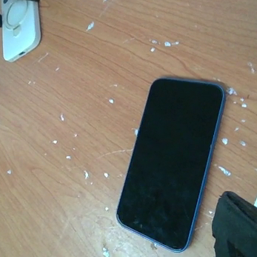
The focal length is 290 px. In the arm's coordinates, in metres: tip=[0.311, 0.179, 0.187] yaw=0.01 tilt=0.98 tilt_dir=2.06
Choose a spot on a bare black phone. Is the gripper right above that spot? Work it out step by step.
Bare black phone: pixel (172, 162)
Where the gripper would land: (225, 201)
Offset right in the picture ≈ -0.038 m
Offset up in the picture ≈ 0.033 m
Picture right, in the arm's axes = (cos(yaw), sin(yaw)) = (cos(0.01), sin(0.01)) = (1.000, 0.010)
Picture up, in the arm's axes = (-sin(yaw), cos(yaw)) = (-0.010, 1.000)
Move = offset right * picture right + offset up * picture up = -0.038 * (1.000, 0.010) + 0.033 * (-0.010, 1.000) = (-0.038, 0.033) m
Target = tip + move = (0.311, 0.179) + (-0.038, 0.033) = (0.273, 0.212) m
Length of the move = sqrt((-0.038)^2 + 0.033^2) = 0.050 m
Lined up (within 0.02 m)? 0.050 >= 0.02, so no
